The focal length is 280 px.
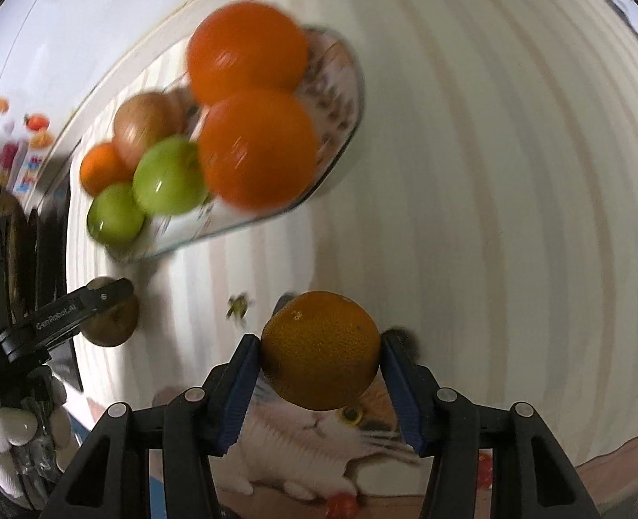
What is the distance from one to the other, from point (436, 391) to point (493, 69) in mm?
191

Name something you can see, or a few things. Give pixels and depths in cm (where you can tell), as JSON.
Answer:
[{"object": "glass bowl", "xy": [330, 107]}, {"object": "dark orange", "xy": [320, 349], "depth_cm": 9.1}]

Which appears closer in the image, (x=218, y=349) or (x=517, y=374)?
(x=517, y=374)

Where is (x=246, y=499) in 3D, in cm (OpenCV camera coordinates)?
(-6.7, 21.8, 17.5)

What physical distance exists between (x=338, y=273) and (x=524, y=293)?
107mm

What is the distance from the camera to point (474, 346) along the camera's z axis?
12.8 centimetres

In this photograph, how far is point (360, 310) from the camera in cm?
10.4

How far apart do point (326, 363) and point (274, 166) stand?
0.078 meters

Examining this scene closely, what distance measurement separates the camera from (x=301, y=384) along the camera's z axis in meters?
0.092

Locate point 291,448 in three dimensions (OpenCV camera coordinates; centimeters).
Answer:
(-2.0, 13.2, 16.2)

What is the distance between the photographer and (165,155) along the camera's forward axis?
0.141 m

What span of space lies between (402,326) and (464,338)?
0.036 m

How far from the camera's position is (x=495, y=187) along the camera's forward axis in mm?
126

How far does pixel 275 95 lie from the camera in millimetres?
104

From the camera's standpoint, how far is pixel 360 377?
92mm

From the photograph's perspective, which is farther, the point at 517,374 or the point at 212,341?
the point at 212,341

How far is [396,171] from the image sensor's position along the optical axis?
0.146 m
